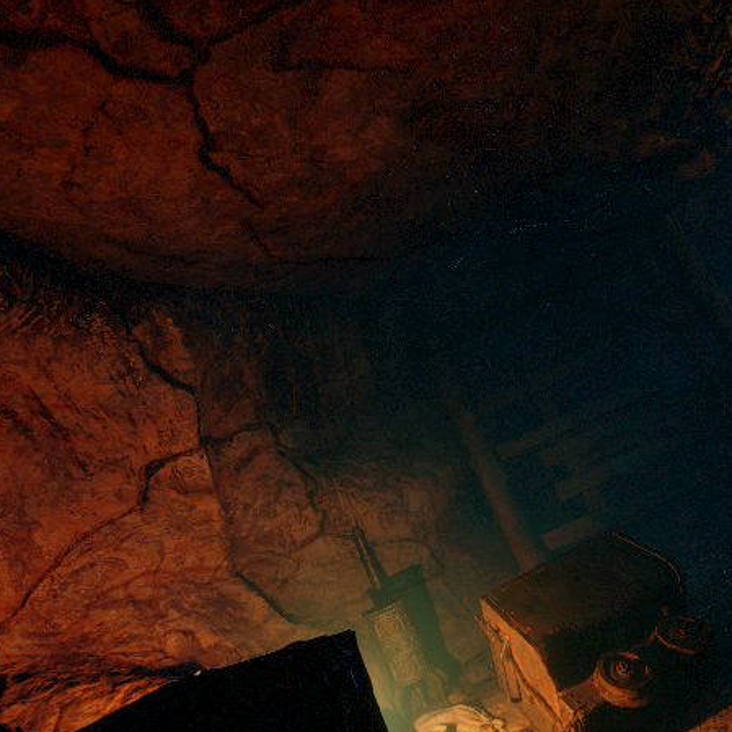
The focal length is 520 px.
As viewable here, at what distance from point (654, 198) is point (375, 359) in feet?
13.5

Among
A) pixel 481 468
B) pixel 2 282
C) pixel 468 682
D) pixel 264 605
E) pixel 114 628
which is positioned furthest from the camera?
pixel 481 468

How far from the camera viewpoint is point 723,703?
3302mm

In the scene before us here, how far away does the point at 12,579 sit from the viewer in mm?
4725

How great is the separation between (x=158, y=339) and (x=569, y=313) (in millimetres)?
6079

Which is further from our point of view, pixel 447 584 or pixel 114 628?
pixel 447 584

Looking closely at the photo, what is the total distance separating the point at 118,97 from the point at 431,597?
6.60 meters

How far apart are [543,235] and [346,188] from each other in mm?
3348

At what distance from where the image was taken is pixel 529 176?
5.45 metres

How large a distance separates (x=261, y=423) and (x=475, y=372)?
3.40 m

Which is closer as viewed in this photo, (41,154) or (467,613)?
(41,154)

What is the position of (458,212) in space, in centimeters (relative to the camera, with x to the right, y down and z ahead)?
(107, -171, 601)

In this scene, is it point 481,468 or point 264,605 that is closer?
point 264,605

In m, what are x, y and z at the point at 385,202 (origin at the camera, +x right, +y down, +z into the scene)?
(0.22, -1.63, 5.48)

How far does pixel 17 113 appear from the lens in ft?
10.8

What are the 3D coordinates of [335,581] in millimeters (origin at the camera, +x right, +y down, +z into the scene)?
(-416, 2981, 7002)

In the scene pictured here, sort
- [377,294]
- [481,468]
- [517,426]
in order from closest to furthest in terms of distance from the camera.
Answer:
[481,468]
[377,294]
[517,426]

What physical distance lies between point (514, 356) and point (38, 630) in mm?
7104

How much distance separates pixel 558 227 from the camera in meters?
6.83

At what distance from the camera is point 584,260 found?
24.5 ft

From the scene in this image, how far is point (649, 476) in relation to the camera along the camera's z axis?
734 cm

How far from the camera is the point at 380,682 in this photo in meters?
5.84

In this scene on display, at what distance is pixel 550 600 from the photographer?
3.93 meters
